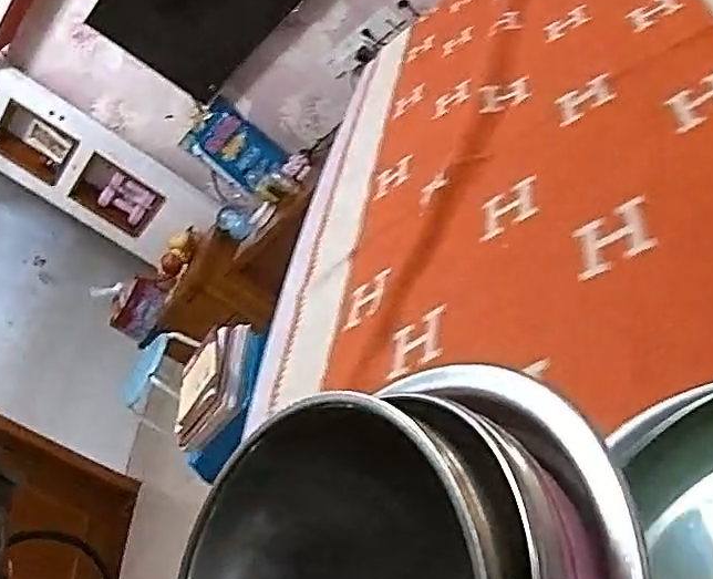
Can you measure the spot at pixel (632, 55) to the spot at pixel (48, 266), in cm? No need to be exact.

Roughly 390 cm.

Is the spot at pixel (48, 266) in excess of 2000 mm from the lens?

yes

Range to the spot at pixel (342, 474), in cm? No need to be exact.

Looks like 16 cm.

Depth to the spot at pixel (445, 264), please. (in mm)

469 mm from the camera.

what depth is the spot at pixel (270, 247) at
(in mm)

That's 2550 mm.

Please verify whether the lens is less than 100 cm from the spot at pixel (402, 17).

no

